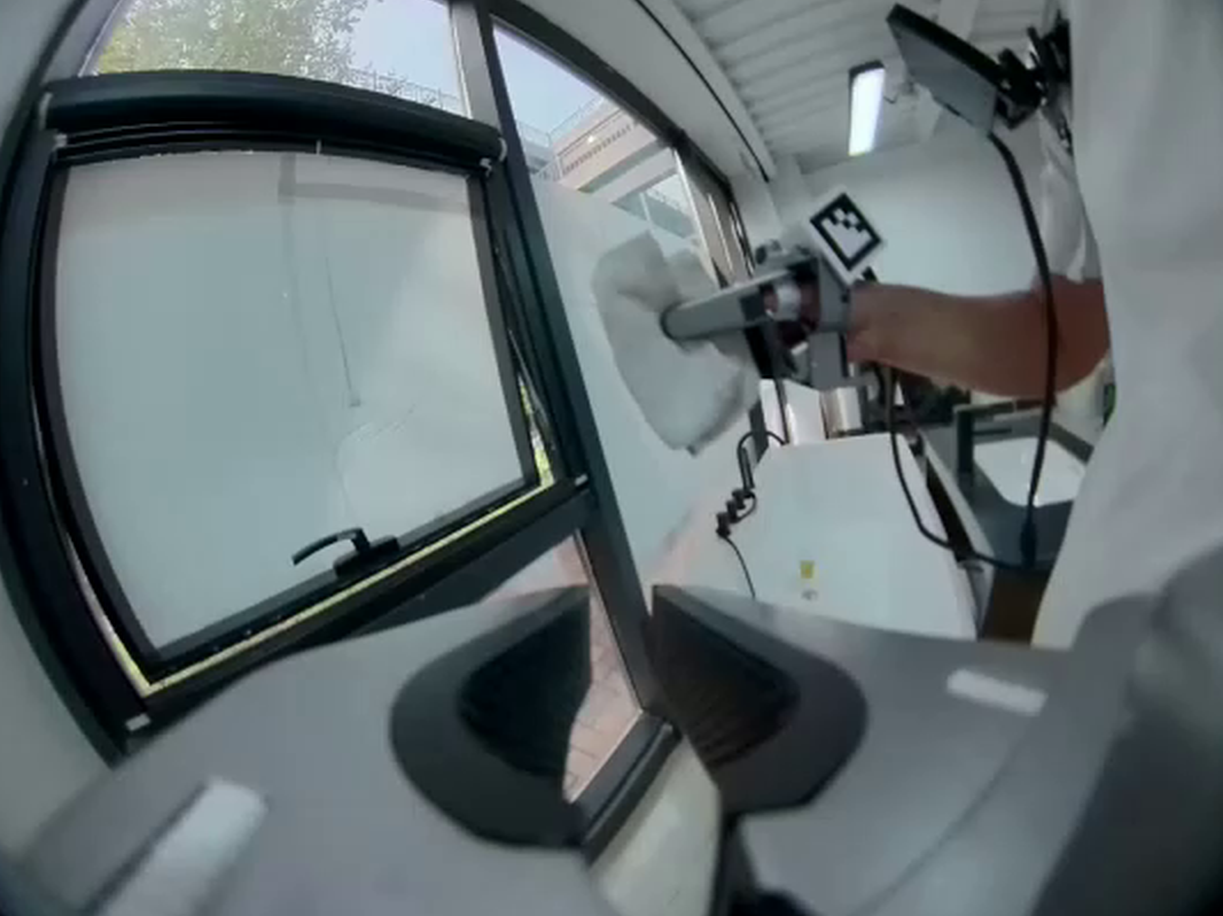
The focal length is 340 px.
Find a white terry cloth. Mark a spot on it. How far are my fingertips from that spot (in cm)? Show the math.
Where the fingertips would meet: pixel (624, 578), depth ≈ 11.0 cm
White terry cloth: pixel (698, 386), depth ≈ 23.9 cm
Ahead = object depth - fingertip depth = 23.9 - 11.0 = 12.9 cm
Right of the fingertips ≈ 6.2 cm
Down from the fingertips ≈ -7.7 cm
Straight-line distance = √(ahead² + right² + down²) = √(12.9² + 6.2² + (-7.7)²) = 16.3 cm
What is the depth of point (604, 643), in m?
0.773
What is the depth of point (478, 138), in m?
0.545
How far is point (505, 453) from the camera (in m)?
0.703
